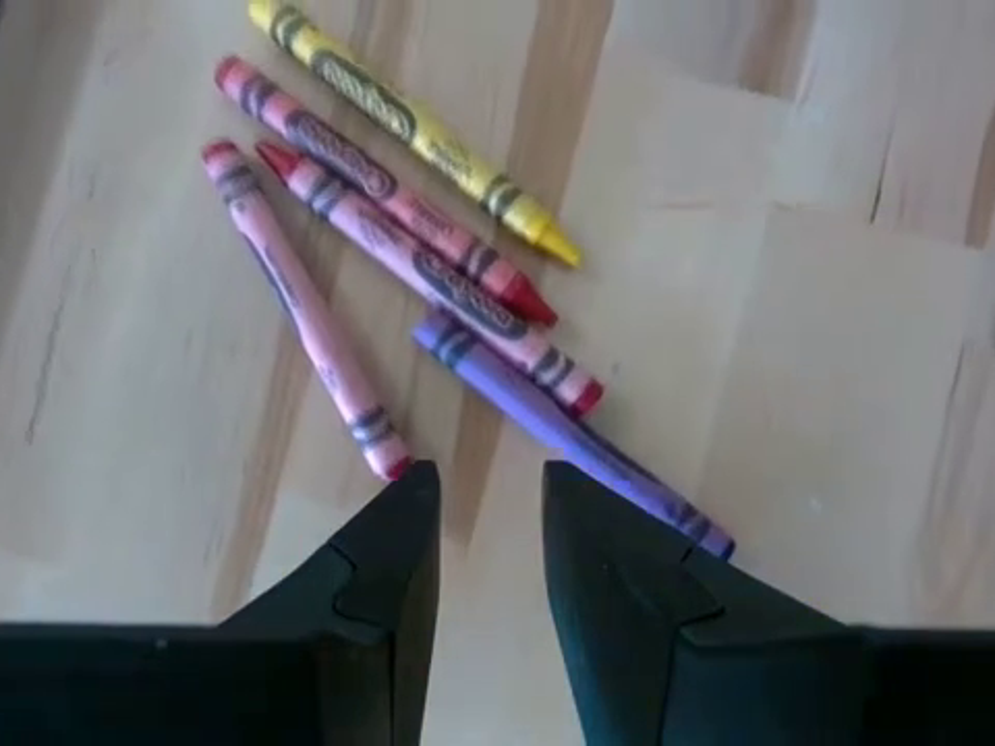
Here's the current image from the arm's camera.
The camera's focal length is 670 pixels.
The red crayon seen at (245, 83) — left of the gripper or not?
Yes.
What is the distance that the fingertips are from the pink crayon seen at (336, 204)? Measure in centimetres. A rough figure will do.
About 7 centimetres from the pink crayon seen at (336, 204).
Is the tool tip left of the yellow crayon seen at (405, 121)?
No.
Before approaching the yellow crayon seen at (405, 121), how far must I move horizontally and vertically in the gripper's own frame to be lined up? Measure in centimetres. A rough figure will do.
The alignment correction needed for the yellow crayon seen at (405, 121) in the gripper's own frame is 2 centimetres left and 6 centimetres up.
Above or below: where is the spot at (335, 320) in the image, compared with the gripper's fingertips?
The spot at (335, 320) appears above the gripper's fingertips in the image.
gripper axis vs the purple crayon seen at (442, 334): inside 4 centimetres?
Yes.
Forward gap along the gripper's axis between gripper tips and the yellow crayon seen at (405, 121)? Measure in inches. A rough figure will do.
Approx. 2 inches.
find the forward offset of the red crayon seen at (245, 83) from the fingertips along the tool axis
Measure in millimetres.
63 millimetres.
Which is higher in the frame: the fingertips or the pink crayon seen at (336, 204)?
The pink crayon seen at (336, 204) is higher in the frame.
